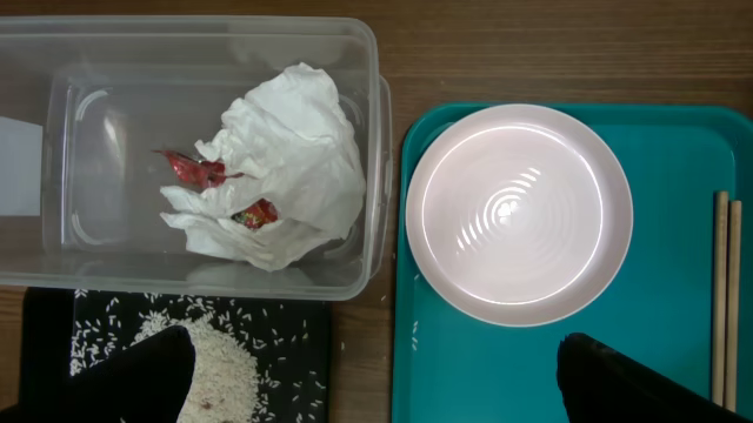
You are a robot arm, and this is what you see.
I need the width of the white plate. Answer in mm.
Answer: 184
